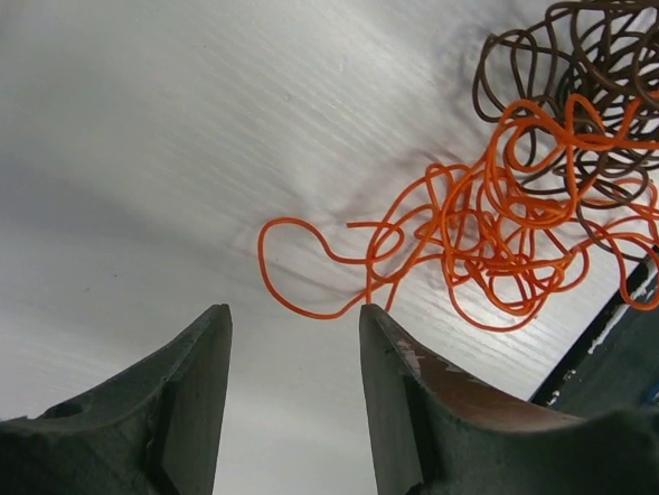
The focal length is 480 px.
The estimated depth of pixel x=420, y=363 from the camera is 3.8 inches.
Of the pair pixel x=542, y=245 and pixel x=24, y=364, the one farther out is pixel x=542, y=245.
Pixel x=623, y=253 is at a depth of 8.9 inches.
